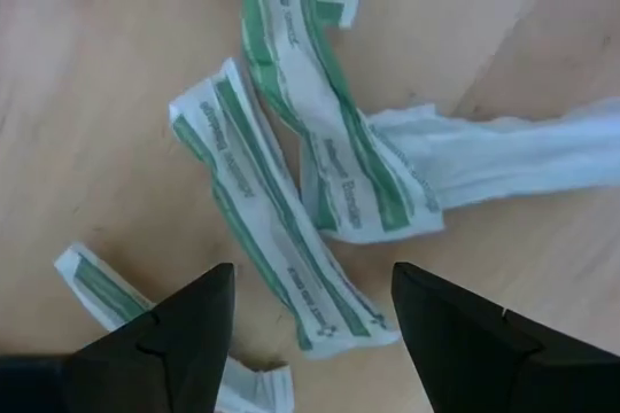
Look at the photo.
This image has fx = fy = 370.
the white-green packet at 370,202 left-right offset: right: 14 millimeters
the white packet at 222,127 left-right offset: left: 24 millimeters
